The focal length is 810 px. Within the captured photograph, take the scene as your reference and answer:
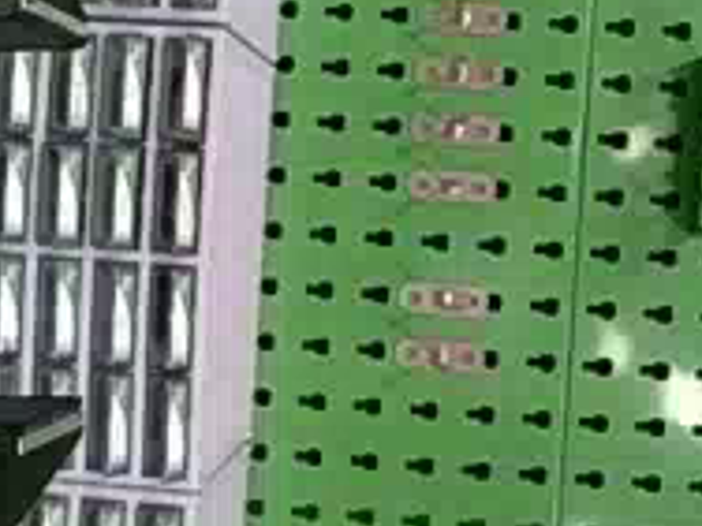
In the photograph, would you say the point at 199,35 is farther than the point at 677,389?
No

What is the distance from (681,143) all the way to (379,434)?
376 mm

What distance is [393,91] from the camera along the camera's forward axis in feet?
2.348

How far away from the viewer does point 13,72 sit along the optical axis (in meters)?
0.594

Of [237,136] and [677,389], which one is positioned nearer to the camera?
[237,136]

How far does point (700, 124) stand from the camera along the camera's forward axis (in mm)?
668

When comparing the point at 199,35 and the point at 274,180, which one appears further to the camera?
the point at 274,180

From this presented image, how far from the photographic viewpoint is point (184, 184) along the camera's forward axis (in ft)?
1.895

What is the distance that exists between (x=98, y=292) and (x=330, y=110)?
0.852 ft

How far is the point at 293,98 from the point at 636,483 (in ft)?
1.528

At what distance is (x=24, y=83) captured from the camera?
1.948 ft

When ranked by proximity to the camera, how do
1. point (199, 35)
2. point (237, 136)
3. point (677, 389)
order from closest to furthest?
1. point (199, 35)
2. point (237, 136)
3. point (677, 389)

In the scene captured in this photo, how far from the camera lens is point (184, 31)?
57.9 cm

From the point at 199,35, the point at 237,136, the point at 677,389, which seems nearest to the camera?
the point at 199,35

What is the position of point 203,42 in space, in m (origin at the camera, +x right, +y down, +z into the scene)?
(-0.103, -0.156, 0.575)

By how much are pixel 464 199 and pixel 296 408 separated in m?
0.241

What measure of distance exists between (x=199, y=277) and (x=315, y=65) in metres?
0.246

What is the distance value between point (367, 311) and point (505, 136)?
0.202 meters

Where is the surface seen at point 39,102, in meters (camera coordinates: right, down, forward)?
(-0.221, -0.115, 0.593)

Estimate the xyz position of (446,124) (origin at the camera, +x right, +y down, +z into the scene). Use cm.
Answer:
(8.6, -12.3, 70.9)

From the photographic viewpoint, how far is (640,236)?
690 mm

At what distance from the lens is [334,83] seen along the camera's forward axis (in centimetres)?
72.3

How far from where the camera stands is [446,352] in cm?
71.8
